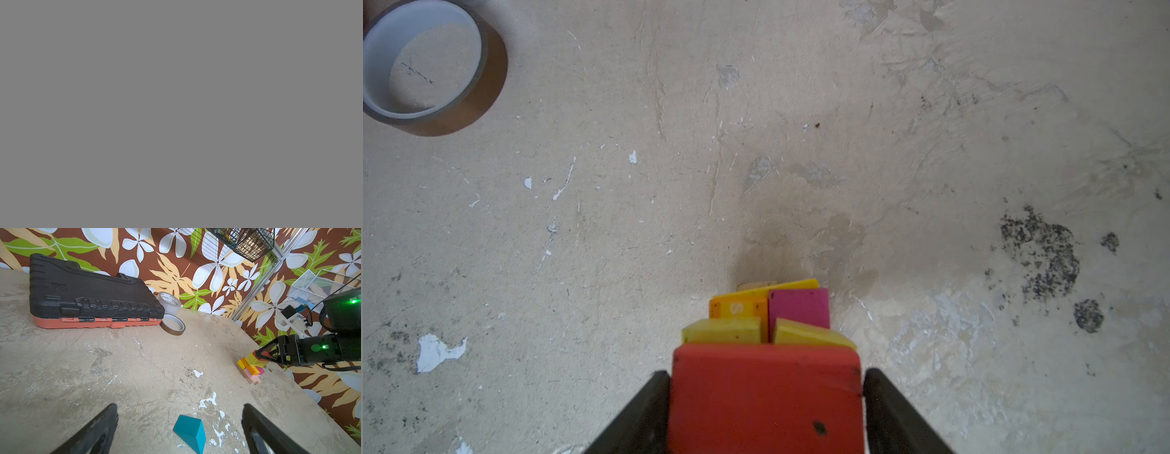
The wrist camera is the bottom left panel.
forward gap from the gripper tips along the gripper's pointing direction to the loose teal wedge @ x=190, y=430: 0.058 m
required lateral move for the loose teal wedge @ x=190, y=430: right
